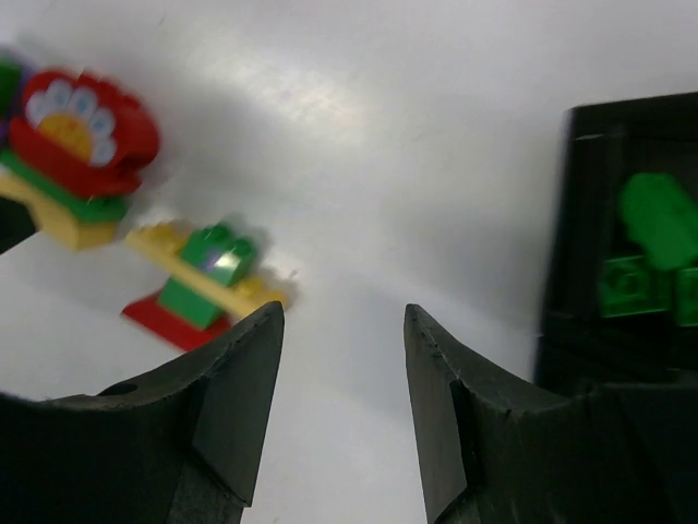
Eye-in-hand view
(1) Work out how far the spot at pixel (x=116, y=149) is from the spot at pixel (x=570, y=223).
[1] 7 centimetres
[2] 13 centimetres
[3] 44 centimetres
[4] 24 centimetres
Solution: [4]
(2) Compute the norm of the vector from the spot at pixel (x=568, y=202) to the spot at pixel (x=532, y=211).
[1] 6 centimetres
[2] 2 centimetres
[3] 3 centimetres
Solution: [3]
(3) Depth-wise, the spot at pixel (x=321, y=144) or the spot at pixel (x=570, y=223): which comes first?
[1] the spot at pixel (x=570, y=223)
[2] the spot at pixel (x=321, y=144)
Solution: [1]
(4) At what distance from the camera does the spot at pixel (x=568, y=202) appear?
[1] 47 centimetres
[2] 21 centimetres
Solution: [2]
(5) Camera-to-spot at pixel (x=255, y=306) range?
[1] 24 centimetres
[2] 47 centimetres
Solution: [1]
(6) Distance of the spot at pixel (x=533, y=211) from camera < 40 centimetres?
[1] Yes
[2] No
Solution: [1]
